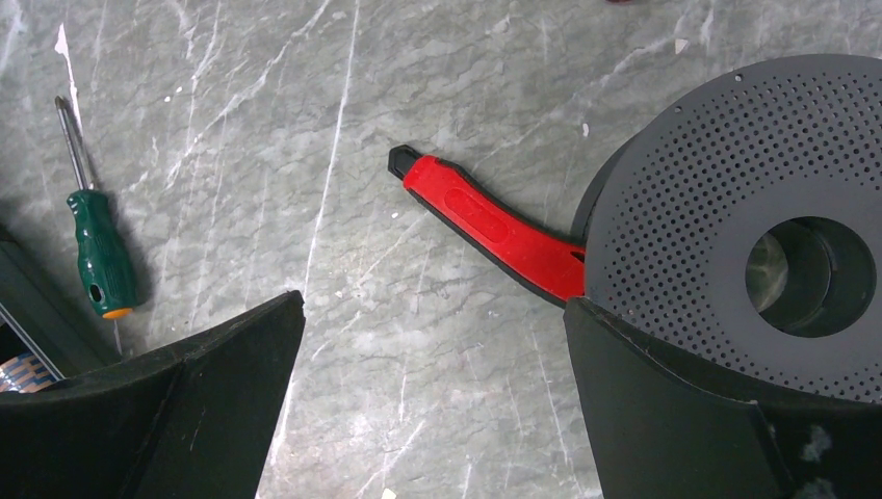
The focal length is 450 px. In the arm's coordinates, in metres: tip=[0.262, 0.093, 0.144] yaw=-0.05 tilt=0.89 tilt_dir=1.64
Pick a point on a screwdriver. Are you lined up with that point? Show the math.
Screwdriver: at (102, 260)
Going straight down, the gripper lands at: (473, 280)
Offset right in the picture ≈ -0.238 m
Offset up in the picture ≈ 0.012 m
Picture right, in the arm's axes = (cos(yaw), sin(yaw)) = (cos(-0.05), sin(-0.05)) = (0.999, -0.050)
Picture up, in the arm's axes = (-sin(yaw), cos(yaw)) = (0.050, 0.999)
Move = offset right × picture right + offset up × picture up = -0.238 × (0.999, -0.050) + 0.012 × (0.050, 0.999) = (-0.237, 0.024) m
Target = tip + move = (0.262, 0.093) + (-0.237, 0.024) = (0.025, 0.117) m
Distance to move = √((-0.237)² + 0.024²) = 0.238 m
Lined up (within 0.02 m)? 0.238 ≥ 0.02, so no
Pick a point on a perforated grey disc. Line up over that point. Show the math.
Perforated grey disc: at (757, 155)
Going straight down, the gripper lands at: (473, 280)
Offset right in the picture ≈ 0.137 m
Offset up in the picture ≈ 0.061 m
Picture right, in the arm's axes = (cos(yaw), sin(yaw)) = (cos(-0.05), sin(-0.05)) = (0.999, -0.050)
Picture up, in the arm's axes = (-sin(yaw), cos(yaw)) = (0.050, 0.999)
Move = offset right × picture right + offset up × picture up = 0.137 × (0.999, -0.050) + 0.061 × (0.050, 0.999) = (0.140, 0.054) m
Target = tip + move = (0.262, 0.093) + (0.140, 0.054) = (0.402, 0.147) m
Distance to move = √(0.140² + 0.054²) = 0.150 m
Already lined up (within 0.02 m)? 0.150 ≥ 0.02, so no
